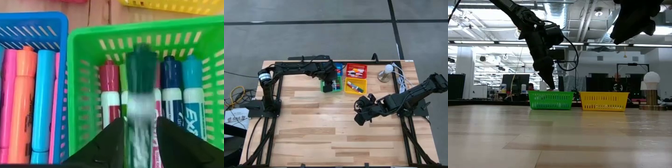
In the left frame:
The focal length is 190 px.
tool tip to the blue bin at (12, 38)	0.140 meters.
